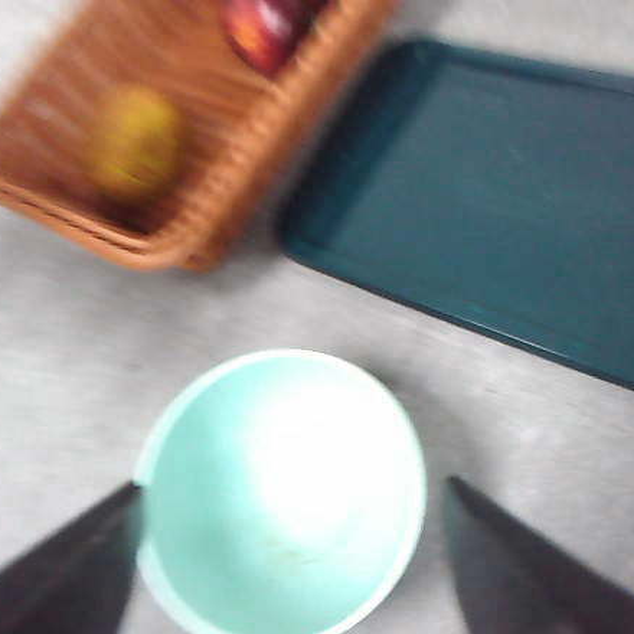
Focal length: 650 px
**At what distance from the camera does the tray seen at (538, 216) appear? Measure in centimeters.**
32.7 centimeters

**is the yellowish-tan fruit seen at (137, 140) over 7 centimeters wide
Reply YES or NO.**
NO

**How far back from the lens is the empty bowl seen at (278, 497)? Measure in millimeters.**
313 millimeters

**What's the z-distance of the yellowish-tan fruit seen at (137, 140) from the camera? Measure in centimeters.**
36.8 centimeters

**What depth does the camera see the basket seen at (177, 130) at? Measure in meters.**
0.381 meters

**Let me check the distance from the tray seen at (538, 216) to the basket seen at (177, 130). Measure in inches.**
8.1 inches

